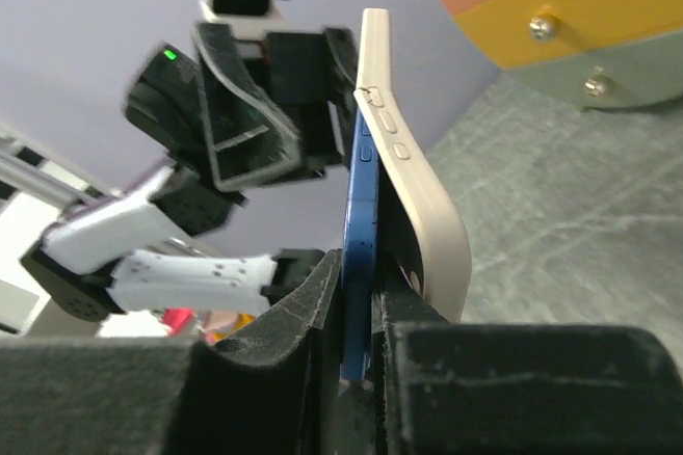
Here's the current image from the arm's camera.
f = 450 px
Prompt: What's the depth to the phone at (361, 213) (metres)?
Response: 0.120 m

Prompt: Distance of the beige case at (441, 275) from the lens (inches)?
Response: 4.5 in

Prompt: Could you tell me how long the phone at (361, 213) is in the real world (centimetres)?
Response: 7.6 cm

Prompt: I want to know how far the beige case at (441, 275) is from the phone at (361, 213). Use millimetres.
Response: 26 mm

